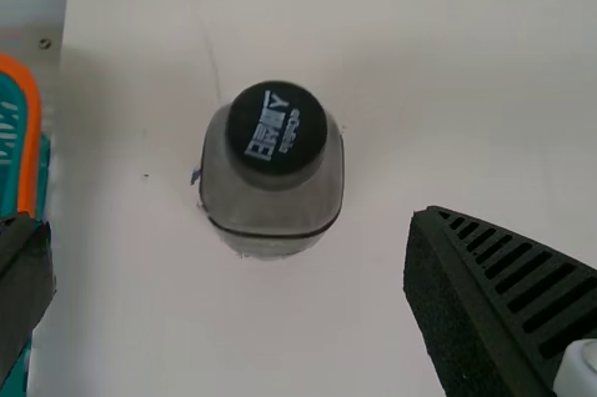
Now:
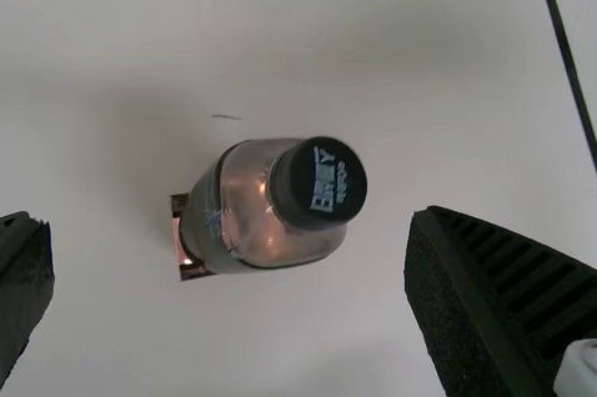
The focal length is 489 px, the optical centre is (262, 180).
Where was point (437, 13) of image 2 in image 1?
out of view
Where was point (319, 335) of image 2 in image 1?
out of view
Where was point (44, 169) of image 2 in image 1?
[386, 357]
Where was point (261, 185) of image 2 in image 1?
moved
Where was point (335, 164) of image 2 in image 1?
moved
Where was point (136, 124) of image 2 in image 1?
hidden
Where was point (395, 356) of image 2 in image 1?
out of view
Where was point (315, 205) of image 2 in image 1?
moved
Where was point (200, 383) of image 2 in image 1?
out of view
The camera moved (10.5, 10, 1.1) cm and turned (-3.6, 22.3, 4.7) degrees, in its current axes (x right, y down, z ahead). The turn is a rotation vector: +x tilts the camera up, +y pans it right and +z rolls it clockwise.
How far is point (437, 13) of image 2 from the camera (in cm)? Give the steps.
Match in image 1: out of view, so can't triangulate
Estimated depth ≈ 47.8 cm
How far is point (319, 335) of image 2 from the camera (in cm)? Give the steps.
Match in image 1: out of view, so can't triangulate
Estimated depth ≈ 36.3 cm
